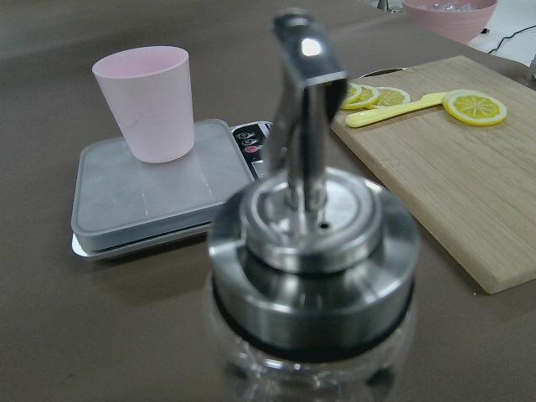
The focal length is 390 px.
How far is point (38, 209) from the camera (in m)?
0.372
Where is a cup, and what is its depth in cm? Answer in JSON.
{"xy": [144, 81], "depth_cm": 28.8}
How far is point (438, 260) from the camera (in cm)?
29.1
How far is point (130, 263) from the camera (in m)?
0.310
